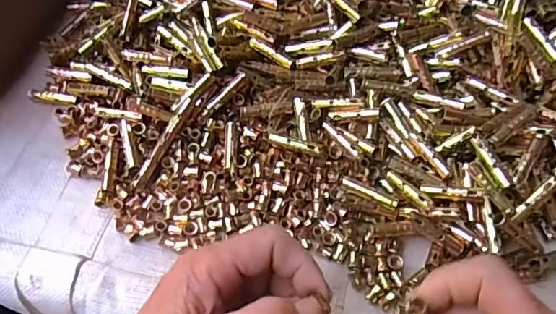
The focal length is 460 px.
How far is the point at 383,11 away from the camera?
1.212 feet

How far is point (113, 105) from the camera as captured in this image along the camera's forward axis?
36.2 centimetres

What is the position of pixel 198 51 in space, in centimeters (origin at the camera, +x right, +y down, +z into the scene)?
(-6.4, -8.4, 36.4)

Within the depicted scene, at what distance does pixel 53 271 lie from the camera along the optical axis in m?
0.301

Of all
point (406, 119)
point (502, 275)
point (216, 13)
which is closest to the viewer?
point (502, 275)

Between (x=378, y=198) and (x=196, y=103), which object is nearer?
(x=378, y=198)

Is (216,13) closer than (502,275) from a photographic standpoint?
No

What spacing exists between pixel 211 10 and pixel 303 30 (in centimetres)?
8.4

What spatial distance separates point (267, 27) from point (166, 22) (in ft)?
0.300

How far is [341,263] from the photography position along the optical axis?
306 mm

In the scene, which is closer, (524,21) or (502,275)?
(502,275)

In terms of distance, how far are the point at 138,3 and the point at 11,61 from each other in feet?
0.396

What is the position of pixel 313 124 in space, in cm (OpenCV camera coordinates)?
(2.6, -2.5, 34.4)

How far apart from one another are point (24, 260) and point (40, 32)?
223 mm

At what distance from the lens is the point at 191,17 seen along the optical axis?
1.285 feet

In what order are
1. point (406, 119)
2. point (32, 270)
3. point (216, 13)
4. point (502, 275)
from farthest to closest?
point (216, 13) > point (406, 119) > point (32, 270) > point (502, 275)

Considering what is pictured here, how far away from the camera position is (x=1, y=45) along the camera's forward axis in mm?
381

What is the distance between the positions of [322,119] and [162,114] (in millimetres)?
123

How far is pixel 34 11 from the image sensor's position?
40.5cm

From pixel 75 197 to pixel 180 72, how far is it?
12.3 centimetres

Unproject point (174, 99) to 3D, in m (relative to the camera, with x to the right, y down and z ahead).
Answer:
(-0.081, -0.045, 0.355)

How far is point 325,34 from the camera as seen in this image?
0.367 meters

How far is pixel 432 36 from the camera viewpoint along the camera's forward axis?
35.0 centimetres
